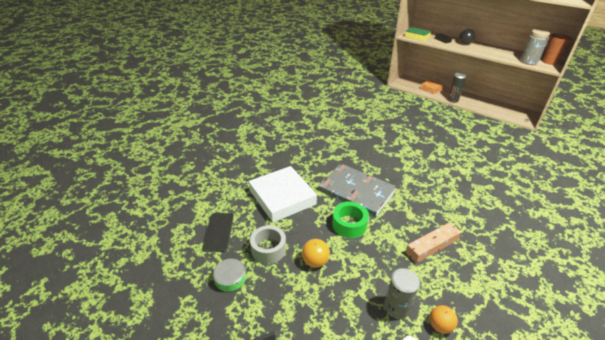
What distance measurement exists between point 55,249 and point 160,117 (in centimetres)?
75.6

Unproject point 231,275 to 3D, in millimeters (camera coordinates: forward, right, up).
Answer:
(971, -187, -278)

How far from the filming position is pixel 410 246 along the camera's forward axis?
41.22 inches

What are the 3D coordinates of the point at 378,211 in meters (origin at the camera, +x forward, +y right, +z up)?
(1.193, 0.245, -0.134)

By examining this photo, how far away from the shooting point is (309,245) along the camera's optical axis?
1.010 metres

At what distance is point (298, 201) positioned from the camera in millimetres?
1180

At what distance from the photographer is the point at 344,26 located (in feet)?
8.786

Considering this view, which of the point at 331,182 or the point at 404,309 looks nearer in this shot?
the point at 404,309

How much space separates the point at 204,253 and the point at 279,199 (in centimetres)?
28.3

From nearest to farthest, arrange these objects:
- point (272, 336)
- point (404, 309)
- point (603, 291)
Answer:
point (272, 336), point (404, 309), point (603, 291)

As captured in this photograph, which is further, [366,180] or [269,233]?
[366,180]

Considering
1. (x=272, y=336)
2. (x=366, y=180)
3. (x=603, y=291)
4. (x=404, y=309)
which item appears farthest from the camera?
(x=366, y=180)

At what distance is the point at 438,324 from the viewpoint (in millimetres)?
861

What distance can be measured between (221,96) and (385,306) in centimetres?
129.6

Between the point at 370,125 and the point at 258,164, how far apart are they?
546 mm

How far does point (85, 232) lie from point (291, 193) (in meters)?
0.644

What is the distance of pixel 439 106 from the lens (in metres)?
1.755

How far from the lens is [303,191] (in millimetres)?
1217

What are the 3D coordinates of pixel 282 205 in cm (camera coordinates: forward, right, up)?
(116.5, -6.3, -11.2)

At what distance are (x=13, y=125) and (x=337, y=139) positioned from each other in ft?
4.625

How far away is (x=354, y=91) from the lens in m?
1.877

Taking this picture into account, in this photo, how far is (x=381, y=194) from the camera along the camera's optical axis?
123.7cm
